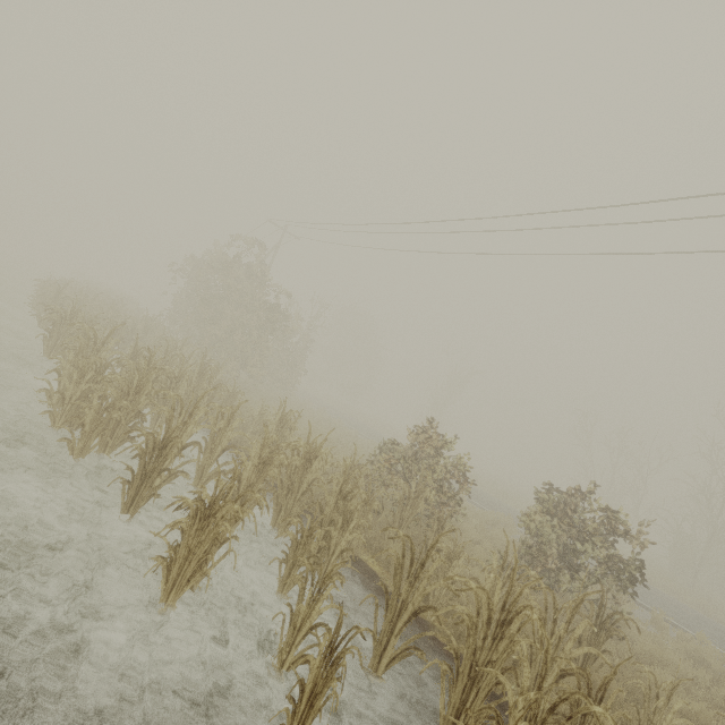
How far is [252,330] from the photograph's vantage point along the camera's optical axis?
18.6m

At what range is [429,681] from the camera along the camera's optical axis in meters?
4.52

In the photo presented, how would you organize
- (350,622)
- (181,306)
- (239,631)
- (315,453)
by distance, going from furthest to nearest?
(181,306)
(315,453)
(350,622)
(239,631)

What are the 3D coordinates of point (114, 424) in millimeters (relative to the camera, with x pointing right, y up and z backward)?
(-4270, -1065, -6254)

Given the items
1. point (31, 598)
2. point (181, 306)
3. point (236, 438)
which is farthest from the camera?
point (181, 306)

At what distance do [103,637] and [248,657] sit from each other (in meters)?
1.38

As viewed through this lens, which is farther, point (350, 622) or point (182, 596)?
point (350, 622)

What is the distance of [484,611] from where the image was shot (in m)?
3.81

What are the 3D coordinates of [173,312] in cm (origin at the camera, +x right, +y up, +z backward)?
(-1187, 317, -2281)

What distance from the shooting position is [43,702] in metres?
2.61

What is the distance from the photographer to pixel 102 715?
2695mm

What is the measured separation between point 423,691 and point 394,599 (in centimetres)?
120

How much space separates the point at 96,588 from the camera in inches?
148

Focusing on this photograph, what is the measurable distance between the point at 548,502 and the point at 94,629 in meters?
8.68

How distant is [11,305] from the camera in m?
16.1

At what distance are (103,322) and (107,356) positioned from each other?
7.39m

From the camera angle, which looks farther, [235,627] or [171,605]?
[235,627]

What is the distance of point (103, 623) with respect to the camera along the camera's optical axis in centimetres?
341

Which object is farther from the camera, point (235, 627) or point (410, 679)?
point (410, 679)

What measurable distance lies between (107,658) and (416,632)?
13.1 feet
